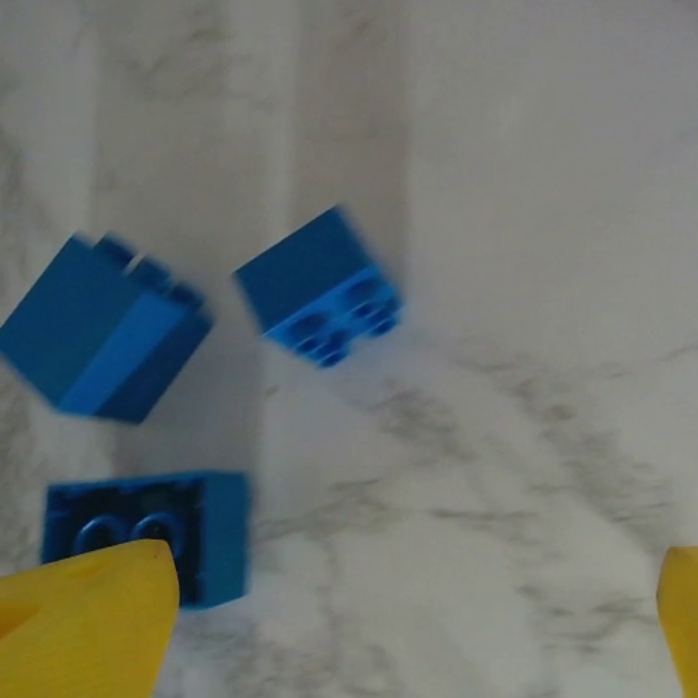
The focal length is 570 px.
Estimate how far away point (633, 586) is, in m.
0.13
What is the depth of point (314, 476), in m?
0.16
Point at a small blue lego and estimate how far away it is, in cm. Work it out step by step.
Location: (102, 333)
Opposite edges: (50, 402), (155, 262)
Size in the image = sqrt((155 - 50)**2 + (402 - 262)**2) = 175 px
Actual size ~ 4.4 cm
Depth = focal length * actual size / size in the image = 570 * 4.4 / 175 = 14.3 cm
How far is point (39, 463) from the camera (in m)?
0.18
